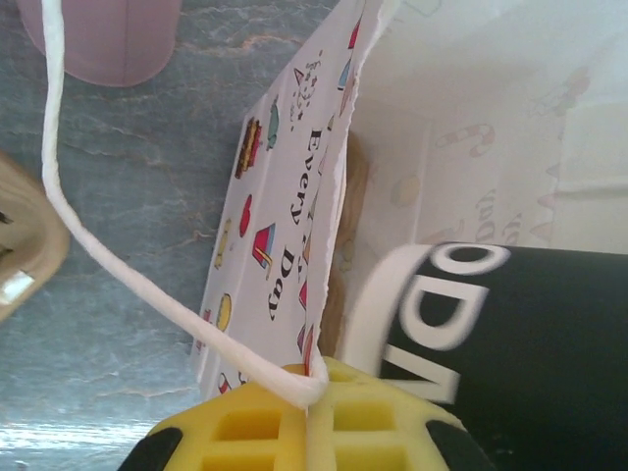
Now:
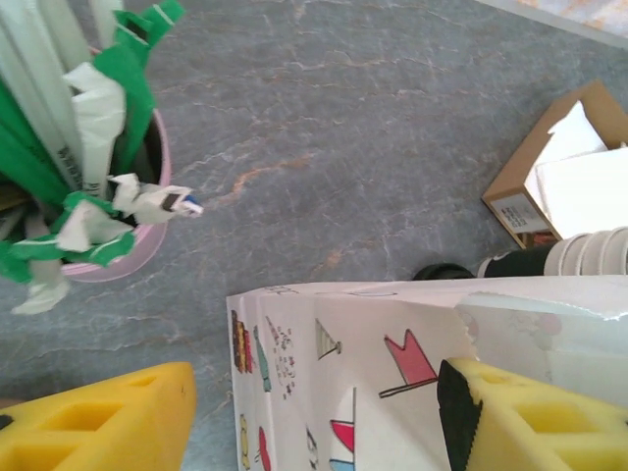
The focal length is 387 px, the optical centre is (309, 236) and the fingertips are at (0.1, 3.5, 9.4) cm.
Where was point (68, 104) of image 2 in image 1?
out of view
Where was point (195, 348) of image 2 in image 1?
[173, 180]
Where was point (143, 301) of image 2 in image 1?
[131, 118]
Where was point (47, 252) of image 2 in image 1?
out of view
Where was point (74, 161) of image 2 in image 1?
out of view
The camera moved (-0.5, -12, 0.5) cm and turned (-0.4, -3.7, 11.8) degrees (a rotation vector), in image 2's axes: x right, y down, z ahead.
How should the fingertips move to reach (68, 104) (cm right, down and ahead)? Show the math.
Match in image 1: out of view, so can't triangulate
Depth ≈ 15.3 cm
Right of the camera = (x - centre x) × depth / focal length = (68 - 309) × 15.3 / 387 = -9.5 cm
Down from the camera = (y - centre y) × depth / focal length = (104 - 236) × 15.3 / 387 = -5.2 cm
Offset = (right, down, depth) - fingertips = (-9.5, -5.2, 15.3) - (0.1, 3.5, 9.4) = (-9.6, -8.7, 5.9) cm
Is that point where the fingertips would close? no
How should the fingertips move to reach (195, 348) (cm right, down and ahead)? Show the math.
Match in image 1: (173, 180)
Lens distortion: small
Corrected for the turn = (173, 180) rotated by (0.4, 3.7, -11.8) degrees = (192, 204)
Disparity in y = 204 - 348 = -144 px
Pixels from centre = 204 - 236 = -32 px
Depth = (focal length × move down - pixels from centre × move ahead) / disparity = (387 × (-12) - (-32) × 0.5) / (-144) = (-4644 - (-16)) / (-144) = -4628 / (-144) = 32.1 cm
Right of the camera = (x - centre x) × depth / focal length = (195 - 309) × 32.1 / 387 = -9.5 cm
Down from the camera = (y - centre y) × depth / focal length = (348 - 236) × 32.1 / 387 = 9.3 cm
Offset = (right, down, depth) - fingertips = (-9.5, 9.3, 32.1) - (0.1, 3.5, 9.4) = (-9.6, 5.8, 22.7) cm
Is that point where the fingertips would close? no
